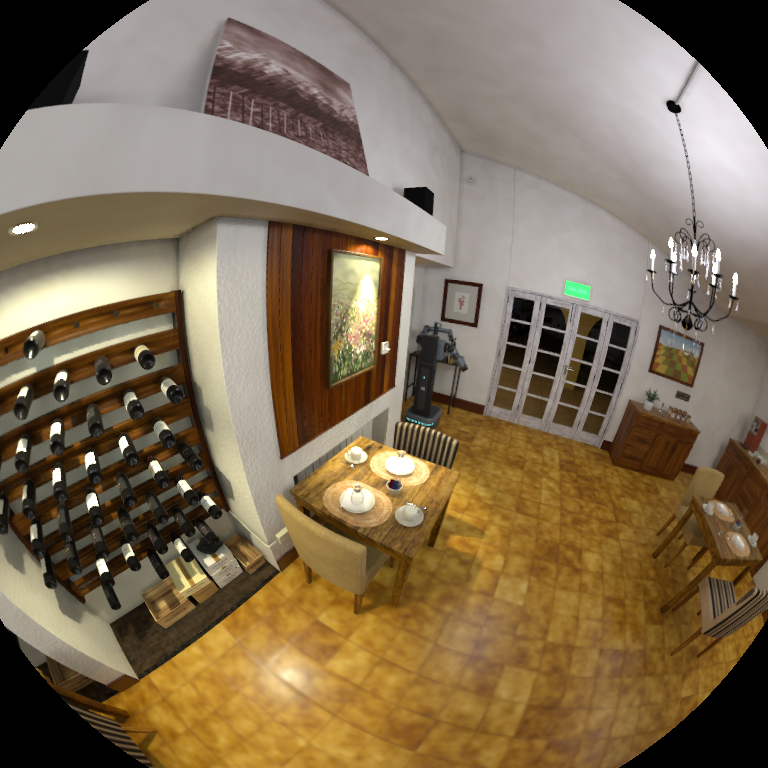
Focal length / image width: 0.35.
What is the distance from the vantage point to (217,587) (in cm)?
127.3

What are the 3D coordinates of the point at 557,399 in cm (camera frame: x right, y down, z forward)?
(257.0, 23.0, 345.2)

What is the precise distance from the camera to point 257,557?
5.061 feet

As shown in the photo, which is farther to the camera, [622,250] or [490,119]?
[622,250]

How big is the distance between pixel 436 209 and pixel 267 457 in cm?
307.0

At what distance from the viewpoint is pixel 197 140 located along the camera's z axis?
0.391 metres

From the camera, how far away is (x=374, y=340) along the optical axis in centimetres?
191.8

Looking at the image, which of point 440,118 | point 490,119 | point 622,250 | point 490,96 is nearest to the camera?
point 490,96

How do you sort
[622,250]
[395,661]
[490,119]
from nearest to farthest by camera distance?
[395,661]
[490,119]
[622,250]

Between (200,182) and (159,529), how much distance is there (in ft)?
6.159

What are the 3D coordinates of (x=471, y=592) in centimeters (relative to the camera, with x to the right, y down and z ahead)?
(63.6, 151.6, 149.4)

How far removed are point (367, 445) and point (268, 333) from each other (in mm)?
1109

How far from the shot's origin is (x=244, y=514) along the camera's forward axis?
4.768ft

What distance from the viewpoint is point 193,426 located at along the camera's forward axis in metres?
1.285

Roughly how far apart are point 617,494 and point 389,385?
3.137 m

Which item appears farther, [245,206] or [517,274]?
[517,274]

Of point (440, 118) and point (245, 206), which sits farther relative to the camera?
point (440, 118)

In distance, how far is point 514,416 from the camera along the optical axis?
388.3cm

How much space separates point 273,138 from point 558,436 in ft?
15.068

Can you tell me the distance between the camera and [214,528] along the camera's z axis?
1552 mm

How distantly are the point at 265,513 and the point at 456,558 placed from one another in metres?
1.483

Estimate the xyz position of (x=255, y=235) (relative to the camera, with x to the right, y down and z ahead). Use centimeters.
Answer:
(-53.3, -61.6, 92.1)

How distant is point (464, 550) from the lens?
6.130 feet
